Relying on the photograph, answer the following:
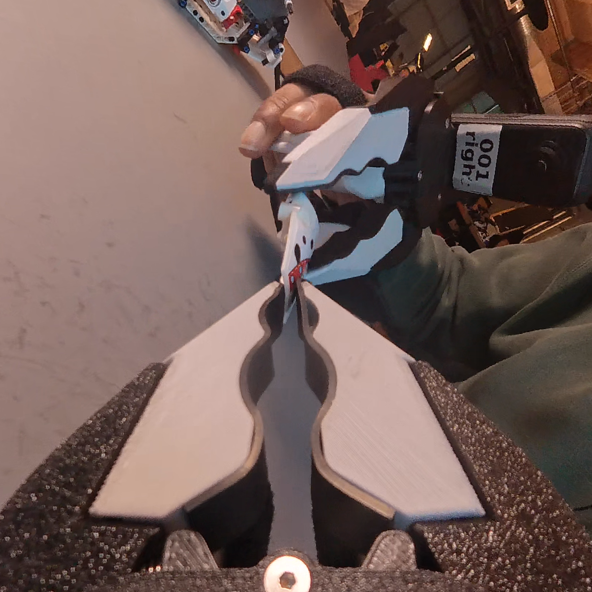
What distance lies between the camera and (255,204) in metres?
0.347

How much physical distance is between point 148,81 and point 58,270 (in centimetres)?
19.6

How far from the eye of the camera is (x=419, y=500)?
64 mm

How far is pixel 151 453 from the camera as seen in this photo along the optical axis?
7.2 centimetres

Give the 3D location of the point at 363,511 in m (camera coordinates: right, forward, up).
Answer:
(0.012, 0.065, -0.037)

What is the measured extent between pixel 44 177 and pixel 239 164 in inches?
7.72

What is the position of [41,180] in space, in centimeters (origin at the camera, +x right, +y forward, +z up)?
(-11.1, 18.2, 4.9)

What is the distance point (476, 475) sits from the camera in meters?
0.068

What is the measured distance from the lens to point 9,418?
0.125 meters

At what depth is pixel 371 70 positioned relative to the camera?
3936 millimetres

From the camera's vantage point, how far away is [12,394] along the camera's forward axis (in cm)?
12.9

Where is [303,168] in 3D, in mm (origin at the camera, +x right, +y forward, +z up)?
(4, 165, 50)

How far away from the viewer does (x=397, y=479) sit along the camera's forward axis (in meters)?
0.067

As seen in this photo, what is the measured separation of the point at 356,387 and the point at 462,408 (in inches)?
0.89

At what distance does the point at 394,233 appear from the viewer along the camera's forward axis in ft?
0.765
